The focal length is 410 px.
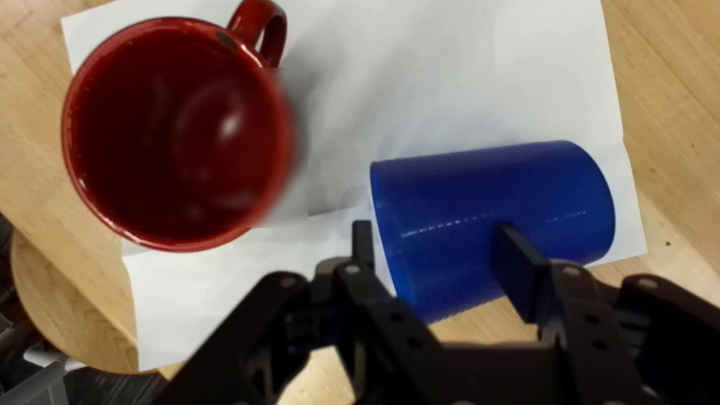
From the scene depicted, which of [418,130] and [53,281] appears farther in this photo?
[53,281]

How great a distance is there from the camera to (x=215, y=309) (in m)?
0.257

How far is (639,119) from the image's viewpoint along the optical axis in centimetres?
23.6

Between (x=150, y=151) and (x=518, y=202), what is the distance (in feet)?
0.550

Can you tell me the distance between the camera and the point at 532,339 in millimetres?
251

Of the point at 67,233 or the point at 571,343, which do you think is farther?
the point at 67,233

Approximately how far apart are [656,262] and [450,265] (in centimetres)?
16.2

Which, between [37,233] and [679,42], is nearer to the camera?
[679,42]

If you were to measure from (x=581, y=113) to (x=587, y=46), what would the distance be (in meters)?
0.037

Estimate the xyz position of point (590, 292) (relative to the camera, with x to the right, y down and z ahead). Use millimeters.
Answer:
(63, 24, 113)

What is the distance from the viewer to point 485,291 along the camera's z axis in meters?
0.171

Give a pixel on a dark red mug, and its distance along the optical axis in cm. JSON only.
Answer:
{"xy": [175, 140], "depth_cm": 20.3}

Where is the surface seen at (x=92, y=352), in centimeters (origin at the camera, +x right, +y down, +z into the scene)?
(-40.5, 22.5, 62.3)

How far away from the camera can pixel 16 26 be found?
247 mm

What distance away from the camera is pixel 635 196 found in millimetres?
240

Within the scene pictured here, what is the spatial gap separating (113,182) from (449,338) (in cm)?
19.9

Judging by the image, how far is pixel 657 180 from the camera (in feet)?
0.783

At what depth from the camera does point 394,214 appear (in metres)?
0.158
